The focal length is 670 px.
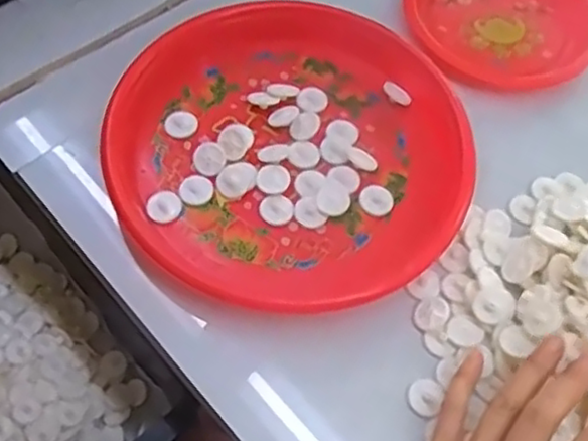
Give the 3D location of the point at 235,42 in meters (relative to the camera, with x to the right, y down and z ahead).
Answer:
(-0.043, -0.130, 0.494)

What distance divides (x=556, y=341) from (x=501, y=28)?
0.271m

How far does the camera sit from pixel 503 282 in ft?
1.397

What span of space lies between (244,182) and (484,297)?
16.8cm

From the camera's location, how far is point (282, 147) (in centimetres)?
46.2

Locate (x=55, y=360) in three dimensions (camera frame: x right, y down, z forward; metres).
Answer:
(-0.196, 0.115, 0.552)

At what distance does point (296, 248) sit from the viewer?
0.431 metres

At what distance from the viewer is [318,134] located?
46.7cm

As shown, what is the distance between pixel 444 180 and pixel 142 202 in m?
0.196

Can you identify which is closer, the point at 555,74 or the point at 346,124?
the point at 346,124

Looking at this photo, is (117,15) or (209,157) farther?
(117,15)

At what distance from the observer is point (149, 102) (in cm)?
46.5

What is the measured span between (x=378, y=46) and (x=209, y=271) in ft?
0.683

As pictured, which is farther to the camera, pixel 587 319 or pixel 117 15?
pixel 117 15

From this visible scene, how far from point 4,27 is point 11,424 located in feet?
0.985

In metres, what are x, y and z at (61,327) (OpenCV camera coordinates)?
(-0.197, 0.091, 0.571)

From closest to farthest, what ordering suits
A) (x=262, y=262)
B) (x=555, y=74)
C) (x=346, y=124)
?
(x=262, y=262)
(x=346, y=124)
(x=555, y=74)

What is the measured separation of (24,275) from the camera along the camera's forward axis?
611 mm

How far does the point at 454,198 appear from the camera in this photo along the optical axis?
0.428 metres

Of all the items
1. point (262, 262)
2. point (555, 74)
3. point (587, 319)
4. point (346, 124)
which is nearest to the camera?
point (587, 319)

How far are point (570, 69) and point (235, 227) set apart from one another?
299 mm

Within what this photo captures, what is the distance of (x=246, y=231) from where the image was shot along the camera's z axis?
43.4cm

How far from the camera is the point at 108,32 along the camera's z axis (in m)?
0.502
